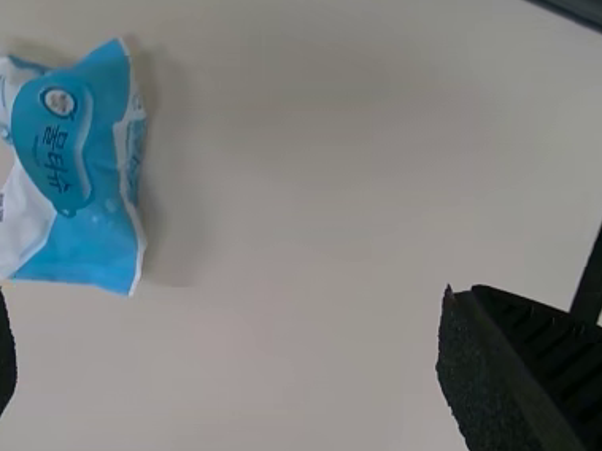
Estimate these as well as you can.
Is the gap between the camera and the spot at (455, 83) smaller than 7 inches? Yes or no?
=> no
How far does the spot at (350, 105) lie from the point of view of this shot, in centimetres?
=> 38.9 centimetres
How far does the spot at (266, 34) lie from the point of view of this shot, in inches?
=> 15.6 inches
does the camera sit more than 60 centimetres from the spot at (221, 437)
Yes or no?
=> no
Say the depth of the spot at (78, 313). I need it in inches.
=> 13.6 inches
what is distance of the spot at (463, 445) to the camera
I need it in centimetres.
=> 34.8 centimetres
